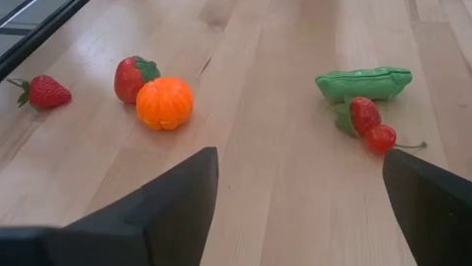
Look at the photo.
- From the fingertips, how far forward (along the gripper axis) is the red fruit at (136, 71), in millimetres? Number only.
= 211
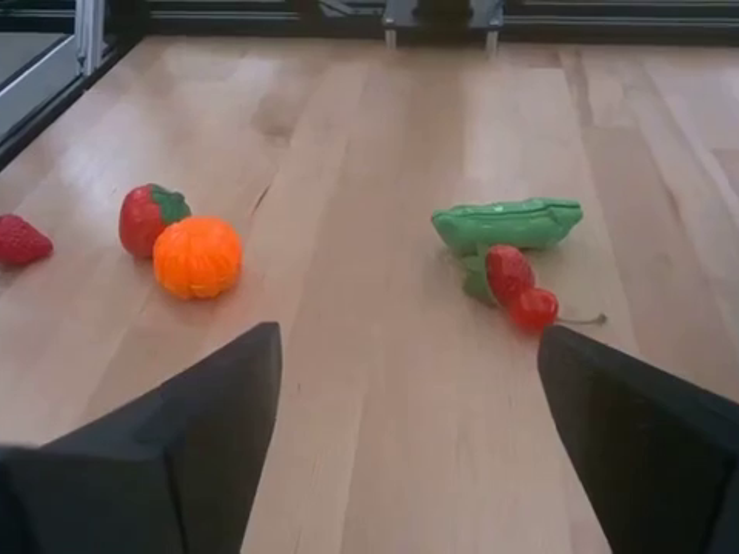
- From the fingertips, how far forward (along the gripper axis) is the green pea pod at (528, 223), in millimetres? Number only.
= 201
